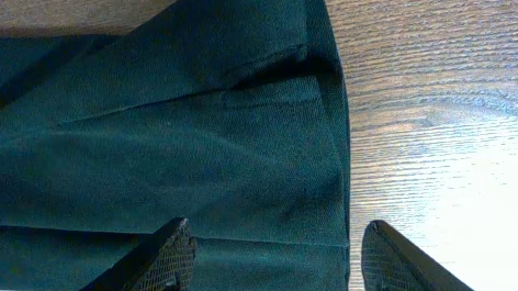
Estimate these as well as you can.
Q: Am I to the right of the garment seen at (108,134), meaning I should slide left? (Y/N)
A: Y
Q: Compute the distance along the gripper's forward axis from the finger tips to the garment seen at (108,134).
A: 4.1 in
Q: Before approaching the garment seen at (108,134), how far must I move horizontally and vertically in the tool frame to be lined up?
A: left: 3.8 in, then down: 1.1 in
